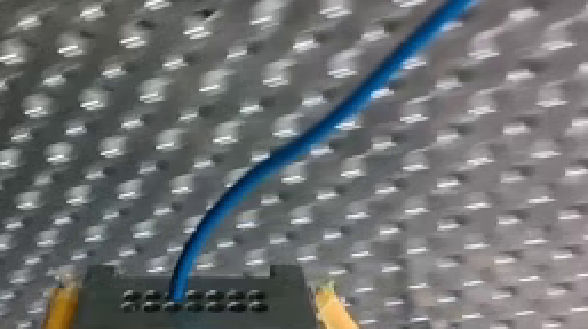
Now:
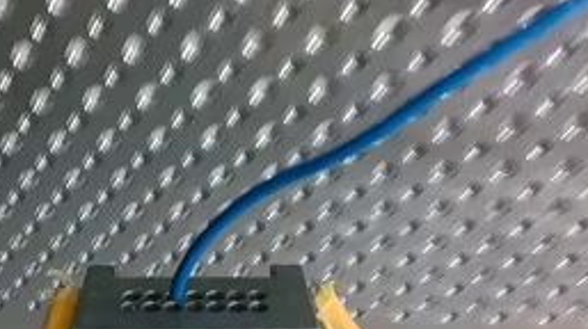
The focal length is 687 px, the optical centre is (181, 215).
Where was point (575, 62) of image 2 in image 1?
hidden
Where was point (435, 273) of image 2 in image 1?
out of view
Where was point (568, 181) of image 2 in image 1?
out of view
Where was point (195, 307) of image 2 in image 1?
on the gripper
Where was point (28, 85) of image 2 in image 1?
out of view
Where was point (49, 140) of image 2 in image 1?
out of view
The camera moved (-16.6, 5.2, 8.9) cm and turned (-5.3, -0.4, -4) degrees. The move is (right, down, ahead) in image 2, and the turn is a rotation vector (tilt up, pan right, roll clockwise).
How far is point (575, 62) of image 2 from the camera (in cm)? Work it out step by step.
Same point in image 1: hidden, so can't triangulate
Depth: about 20.7 cm
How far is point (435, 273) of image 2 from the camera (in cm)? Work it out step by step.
Same point in image 1: out of view, so can't triangulate
Depth: about 28.8 cm
